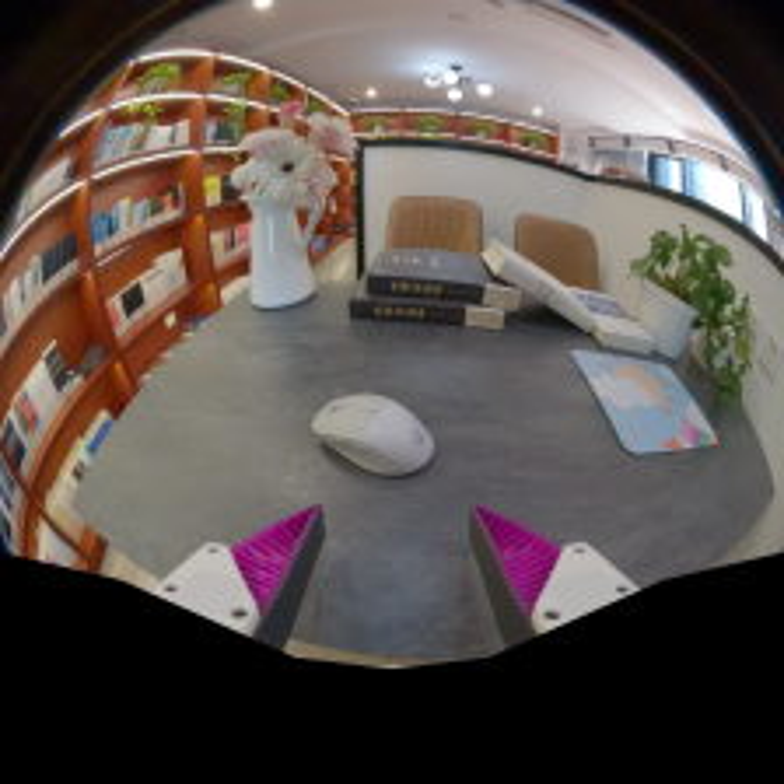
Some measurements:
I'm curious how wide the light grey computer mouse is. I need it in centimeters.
around 6 cm
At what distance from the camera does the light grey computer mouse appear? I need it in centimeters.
around 23 cm
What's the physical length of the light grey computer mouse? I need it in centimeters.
around 10 cm
